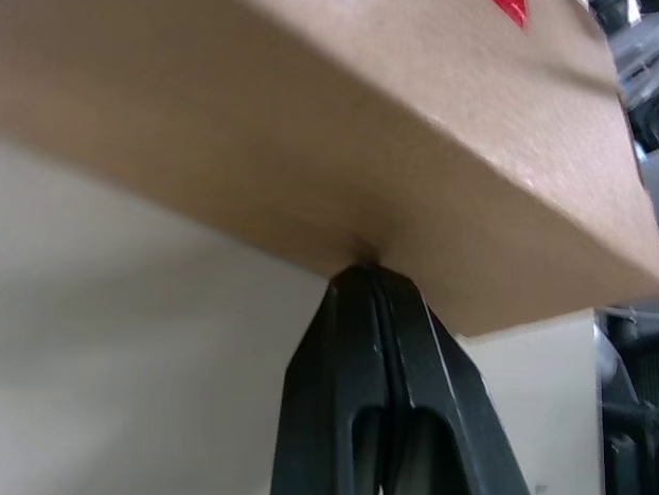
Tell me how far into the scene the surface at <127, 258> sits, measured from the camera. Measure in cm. 8.0 cm
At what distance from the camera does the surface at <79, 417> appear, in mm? 70 mm
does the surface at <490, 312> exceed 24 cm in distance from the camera No
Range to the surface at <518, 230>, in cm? 7.1 cm
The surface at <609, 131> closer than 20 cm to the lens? Yes
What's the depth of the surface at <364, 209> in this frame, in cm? 7.3 cm
